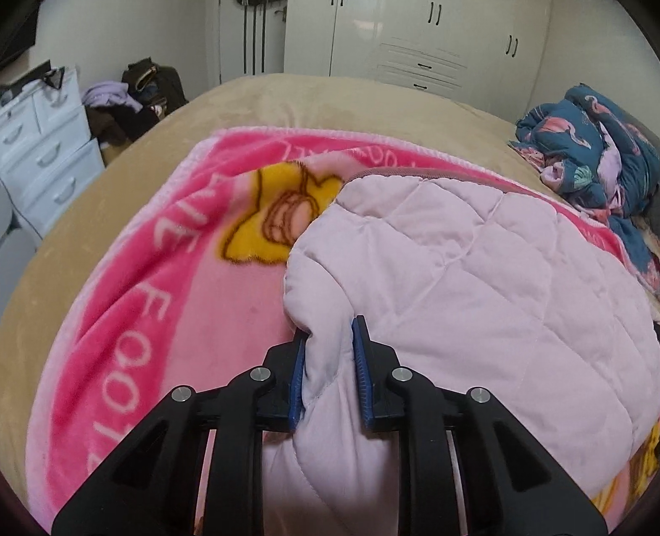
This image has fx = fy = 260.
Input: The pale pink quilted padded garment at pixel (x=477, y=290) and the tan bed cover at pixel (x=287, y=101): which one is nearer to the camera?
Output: The pale pink quilted padded garment
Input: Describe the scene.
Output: A black two-jawed gripper holds the edge of a pale pink quilted item over a bright pink blanket with lettering and a yellow cartoon design. These lie on a tan cover, with a bundled blue patterned cloth at the right. White cabinets stand at the back, and a white chest of drawers with dark clothes near it is on the left.
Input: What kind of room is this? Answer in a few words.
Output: It looks like a bedroom.
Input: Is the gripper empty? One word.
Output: No
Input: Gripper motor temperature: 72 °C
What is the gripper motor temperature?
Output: The gripper motor temperature is 72 °C.
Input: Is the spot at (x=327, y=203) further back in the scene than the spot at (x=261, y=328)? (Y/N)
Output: Y
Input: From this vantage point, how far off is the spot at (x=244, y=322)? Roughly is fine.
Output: 0.20 m
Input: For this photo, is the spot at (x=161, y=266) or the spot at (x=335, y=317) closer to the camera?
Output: The spot at (x=335, y=317)
